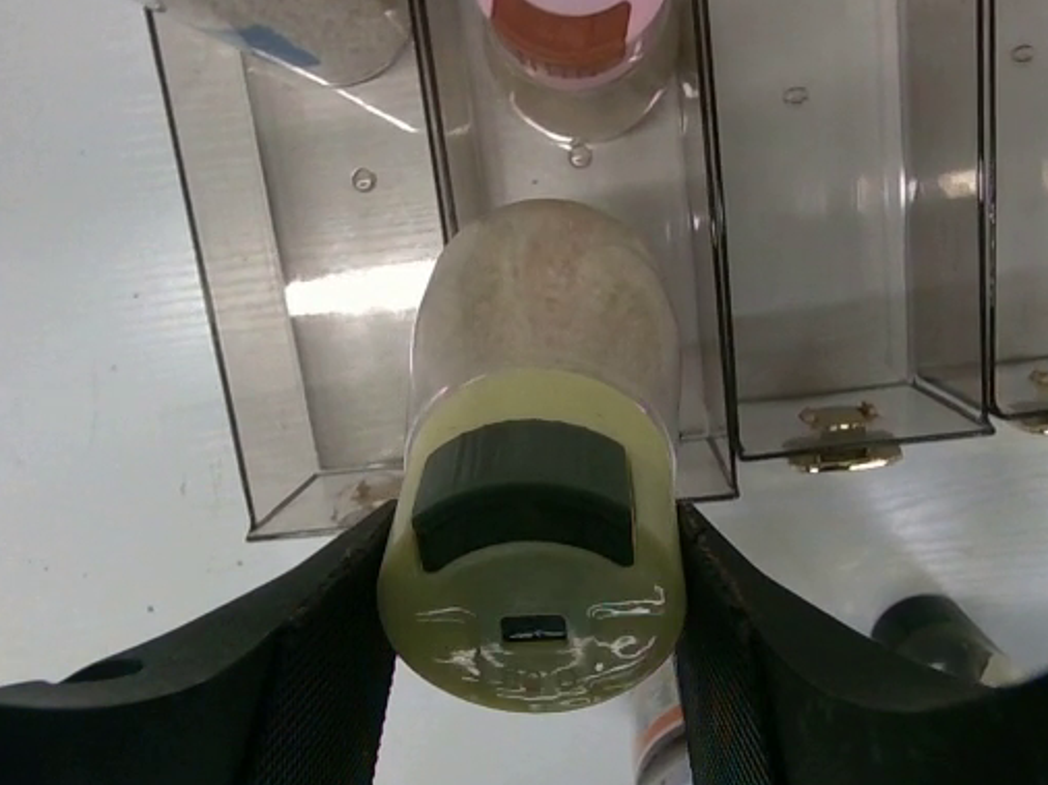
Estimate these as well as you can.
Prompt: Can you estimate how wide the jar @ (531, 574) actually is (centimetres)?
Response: Around 4 centimetres

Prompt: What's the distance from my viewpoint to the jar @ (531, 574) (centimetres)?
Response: Around 11 centimetres

